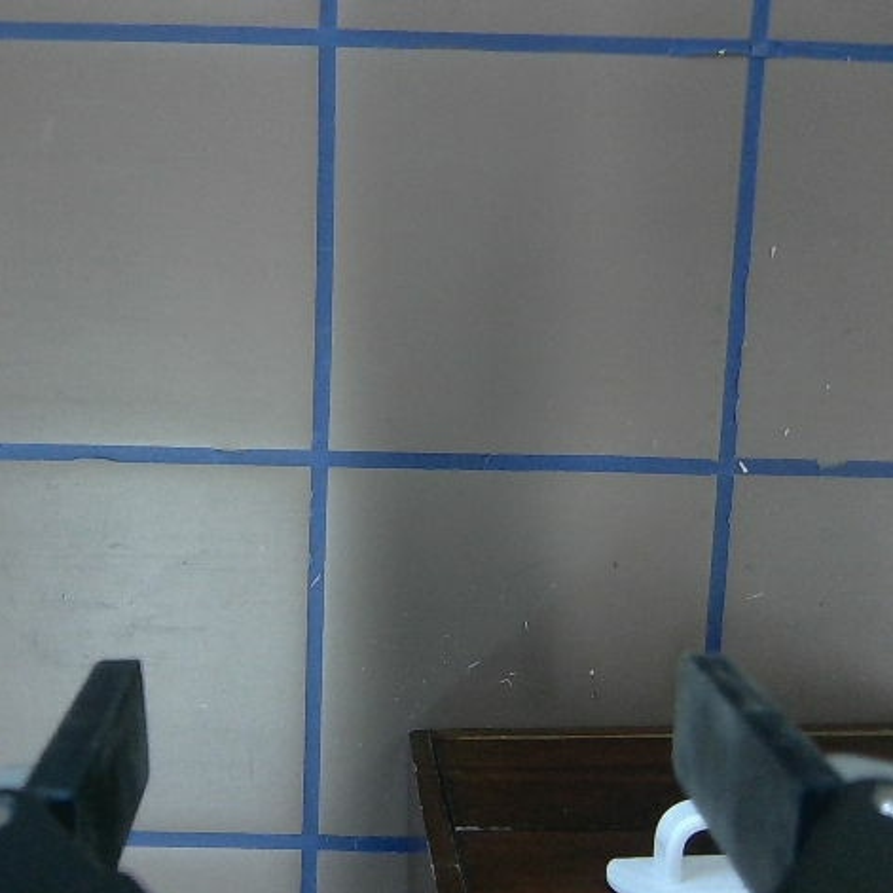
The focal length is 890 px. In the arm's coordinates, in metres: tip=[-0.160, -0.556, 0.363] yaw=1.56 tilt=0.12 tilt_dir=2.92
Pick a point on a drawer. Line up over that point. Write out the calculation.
Drawer: pixel (560, 795)
Spot straight below the gripper: (366, 464)
Offset right in the image ≈ 0.095 m
Offset up in the image ≈ -0.165 m
Image right, in the arm's axes = (cos(yaw), sin(yaw)) = (cos(1.56), sin(1.56)) = (0.011, 1.000)
Image up, in the arm's axes = (-sin(yaw), cos(yaw)) = (-1.000, 0.011)
Move = offset right * image right + offset up * image up = 0.095 * (0.011, 1.000) + (-0.165) * (-1.000, 0.011) = (0.166, 0.093) m
Goal = tip + move = (-0.160, -0.556) + (0.166, 0.093) = (0.006, -0.463) m
Distance to move = sqrt(0.166^2 + 0.093^2) = 0.190 m
Lined up already (within 0.02 m)? 0.190 >= 0.02, so no
